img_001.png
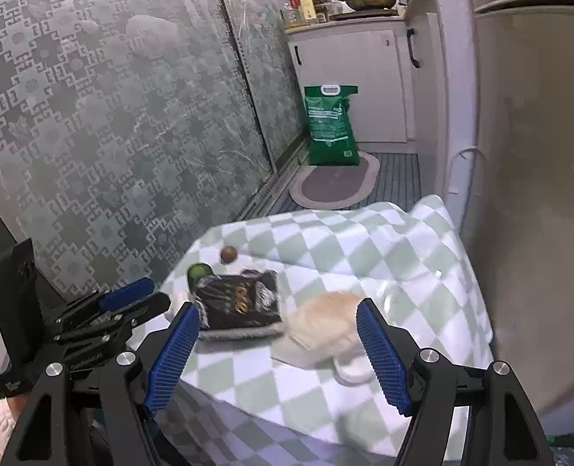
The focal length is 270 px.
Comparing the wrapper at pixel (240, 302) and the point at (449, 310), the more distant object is the wrapper at pixel (240, 302).
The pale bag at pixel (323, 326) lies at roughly 182 millimeters from the camera.
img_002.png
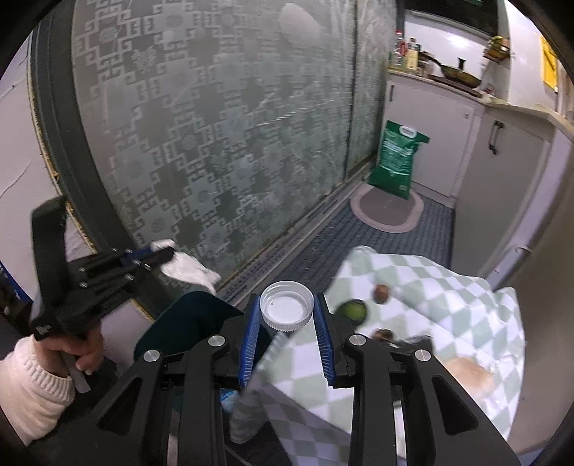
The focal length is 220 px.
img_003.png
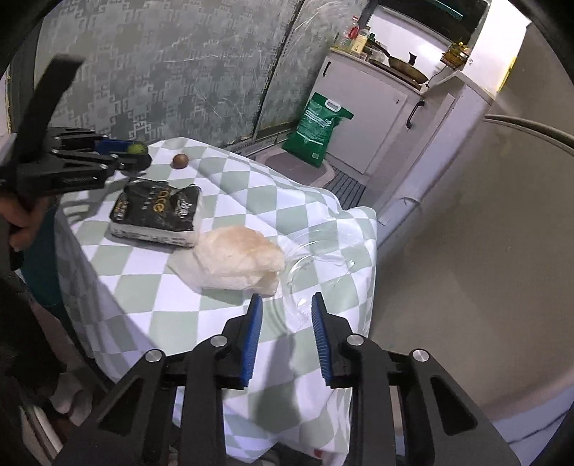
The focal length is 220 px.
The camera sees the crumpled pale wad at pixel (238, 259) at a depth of 143 millimeters.
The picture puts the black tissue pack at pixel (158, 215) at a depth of 139 millimeters.
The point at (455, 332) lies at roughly 128 millimeters from the camera.
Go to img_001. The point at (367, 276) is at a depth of 229 millimeters.
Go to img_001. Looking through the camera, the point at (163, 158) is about 609 millimeters away.
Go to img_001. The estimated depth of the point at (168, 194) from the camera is 637 millimeters.
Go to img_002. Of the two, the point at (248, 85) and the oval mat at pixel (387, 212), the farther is the oval mat at pixel (387, 212).
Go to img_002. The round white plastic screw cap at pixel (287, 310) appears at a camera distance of 117 millimeters.
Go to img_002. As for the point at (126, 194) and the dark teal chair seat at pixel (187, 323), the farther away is the dark teal chair seat at pixel (187, 323).
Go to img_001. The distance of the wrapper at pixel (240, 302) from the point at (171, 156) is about 560 millimeters.
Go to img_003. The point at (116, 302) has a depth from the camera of 103 millimeters.
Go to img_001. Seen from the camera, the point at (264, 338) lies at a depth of 203 millimeters.
